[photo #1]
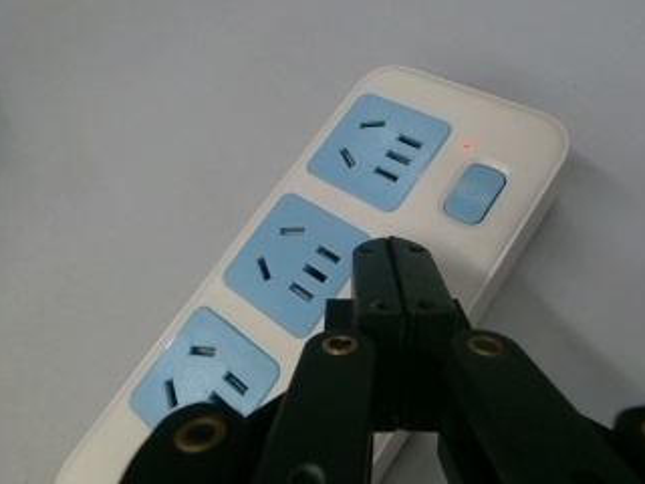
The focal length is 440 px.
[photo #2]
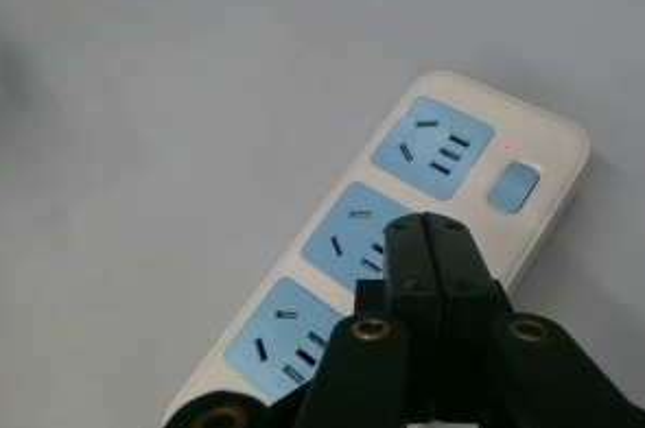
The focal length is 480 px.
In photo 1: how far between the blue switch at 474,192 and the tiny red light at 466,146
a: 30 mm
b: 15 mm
b
